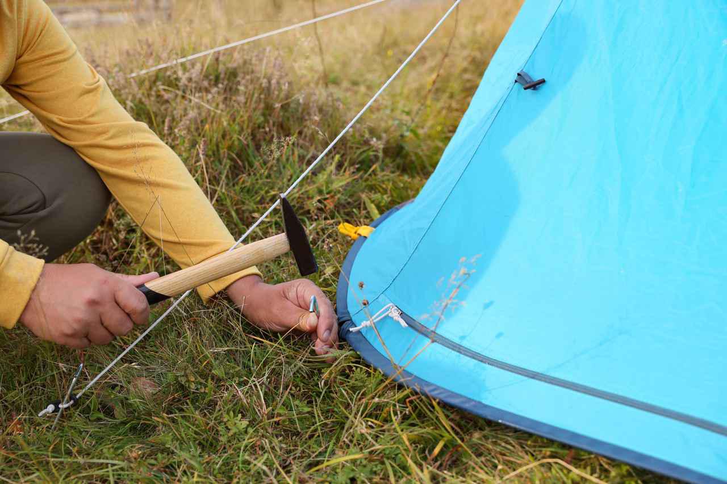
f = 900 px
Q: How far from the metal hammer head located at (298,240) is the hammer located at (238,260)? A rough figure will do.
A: 6 cm
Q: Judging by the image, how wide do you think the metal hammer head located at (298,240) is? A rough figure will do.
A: 2 cm
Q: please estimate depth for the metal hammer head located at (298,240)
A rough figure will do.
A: 92 cm
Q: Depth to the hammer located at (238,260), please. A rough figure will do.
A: 91 cm
